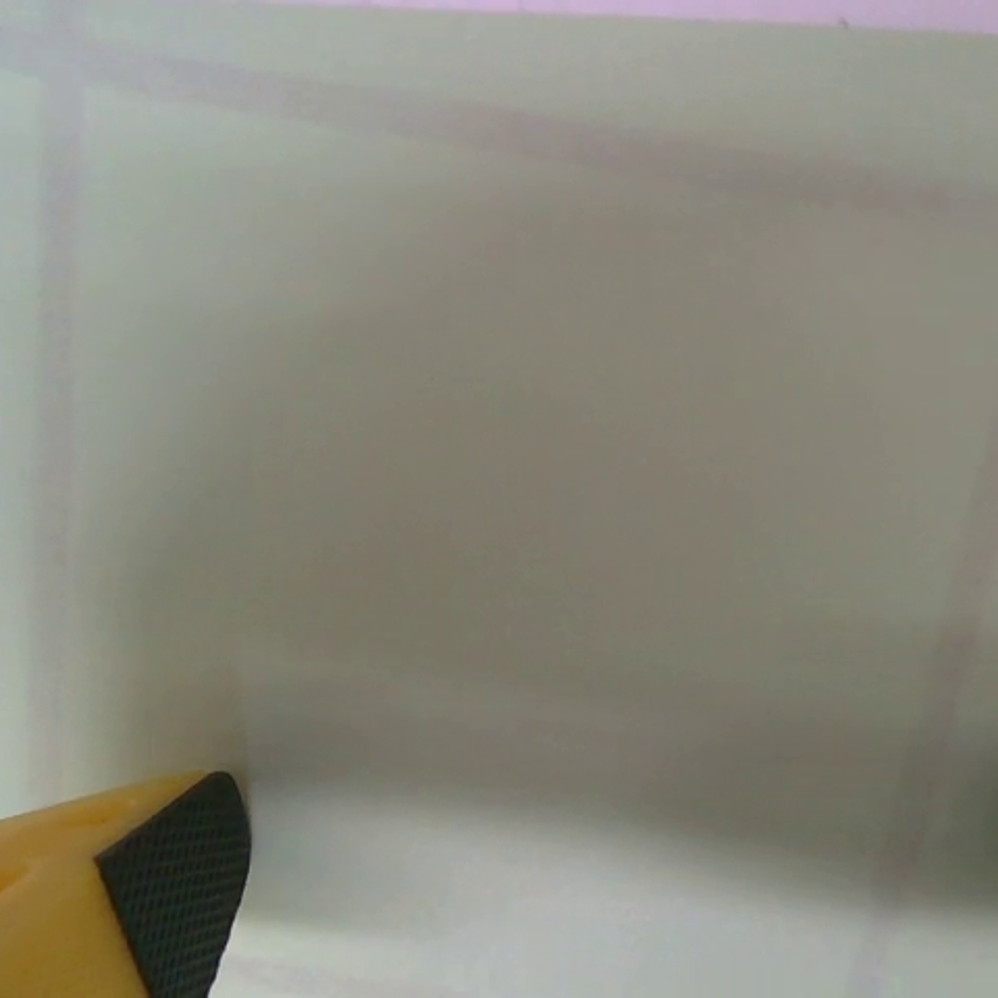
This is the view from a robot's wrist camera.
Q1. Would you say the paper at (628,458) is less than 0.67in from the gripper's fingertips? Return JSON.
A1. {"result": false}

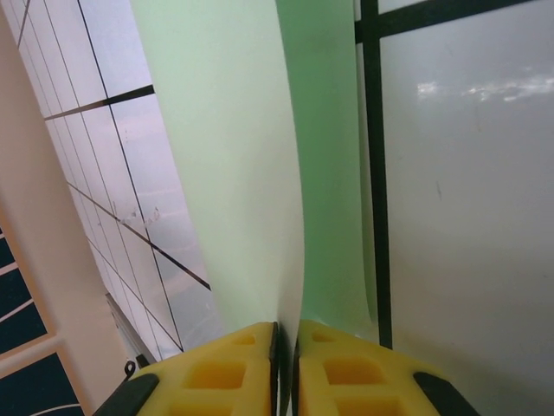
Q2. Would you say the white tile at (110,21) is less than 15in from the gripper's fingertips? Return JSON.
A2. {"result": true}

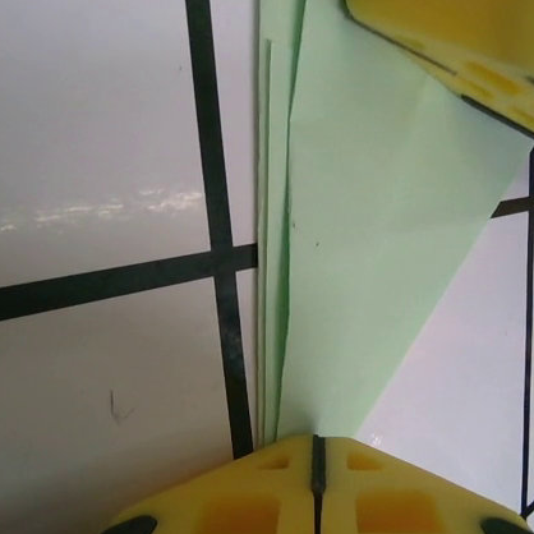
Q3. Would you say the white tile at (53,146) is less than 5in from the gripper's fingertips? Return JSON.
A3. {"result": true}

